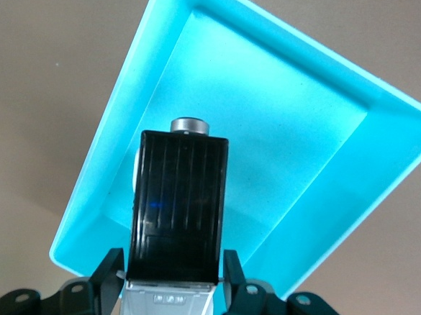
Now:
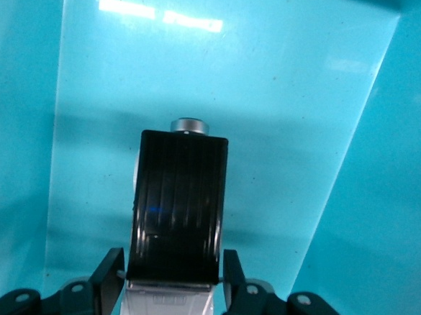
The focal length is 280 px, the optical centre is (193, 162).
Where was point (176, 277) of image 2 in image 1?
moved
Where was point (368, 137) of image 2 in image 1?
[324, 178]
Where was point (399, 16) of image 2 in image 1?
[367, 112]
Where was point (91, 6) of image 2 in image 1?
[188, 53]
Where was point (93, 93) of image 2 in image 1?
[172, 100]
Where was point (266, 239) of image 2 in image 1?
[245, 218]
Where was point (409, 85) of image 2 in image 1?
[352, 156]
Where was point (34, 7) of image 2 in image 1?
[160, 54]
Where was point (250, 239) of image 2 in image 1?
[236, 214]
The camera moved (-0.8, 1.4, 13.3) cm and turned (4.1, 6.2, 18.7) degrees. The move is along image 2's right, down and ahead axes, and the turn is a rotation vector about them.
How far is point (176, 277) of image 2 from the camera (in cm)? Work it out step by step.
Same point in image 1: it moved, so can't triangulate
Depth by eye ≈ 13.2 cm
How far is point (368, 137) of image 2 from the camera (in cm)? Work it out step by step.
Same point in image 1: (324, 178)
Lens distortion: small
Corrected for the turn = (324, 178) rotated by (-4.1, -6.2, -18.7) degrees = (291, 160)
Parallax in x = 291 - 368 = -77 px
Pixels from centre = 291 - 193 = 98 px
Depth = (focal length × move right - pixels from centre × move ahead) / parallax = (280 × (-0.8) - 98 × 13.3) / (-77) = (-224 - 1303.4) / (-77) = -1527.4 / (-77) = 19.8 cm
